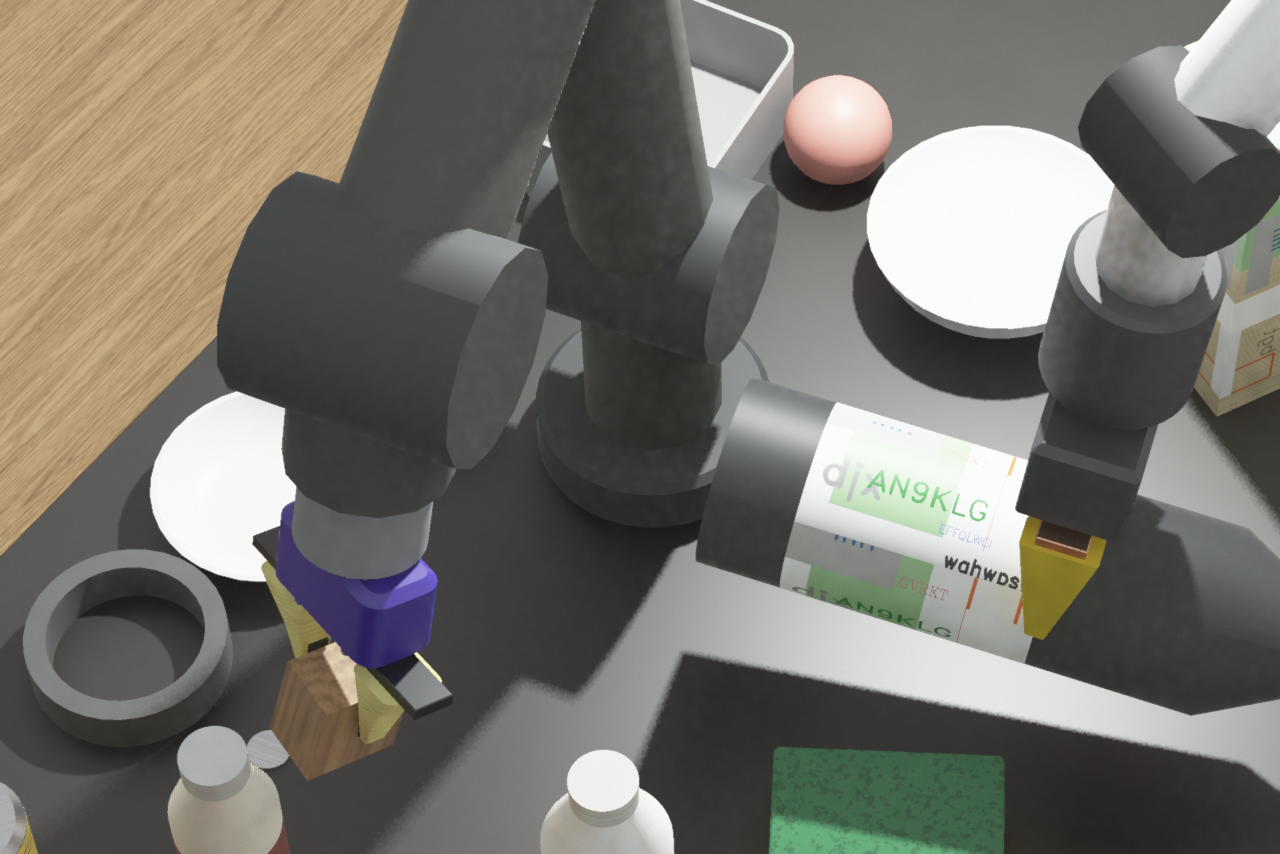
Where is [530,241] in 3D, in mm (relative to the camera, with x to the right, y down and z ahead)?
(-50, -85, 1726)

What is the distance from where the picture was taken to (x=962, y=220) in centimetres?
194.6

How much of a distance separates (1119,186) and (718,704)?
42.2 cm

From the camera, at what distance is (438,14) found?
55.83 inches

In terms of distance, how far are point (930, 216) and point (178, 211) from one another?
1.293 m

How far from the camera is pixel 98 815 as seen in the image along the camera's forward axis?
1752mm

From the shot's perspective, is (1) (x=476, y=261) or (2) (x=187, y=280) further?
(2) (x=187, y=280)

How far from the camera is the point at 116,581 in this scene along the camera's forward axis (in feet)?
5.952

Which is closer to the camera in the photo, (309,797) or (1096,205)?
(309,797)

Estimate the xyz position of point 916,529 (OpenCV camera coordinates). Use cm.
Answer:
(12.2, 4.5, 165.5)

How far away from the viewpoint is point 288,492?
1855mm

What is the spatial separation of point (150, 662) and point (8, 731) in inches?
2.95

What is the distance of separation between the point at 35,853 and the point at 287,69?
5.455 feet

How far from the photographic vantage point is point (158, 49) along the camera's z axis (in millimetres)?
3225

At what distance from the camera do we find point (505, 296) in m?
1.395

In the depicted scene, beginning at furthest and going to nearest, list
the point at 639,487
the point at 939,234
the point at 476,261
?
the point at 939,234
the point at 639,487
the point at 476,261

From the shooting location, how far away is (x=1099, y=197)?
191.9 centimetres
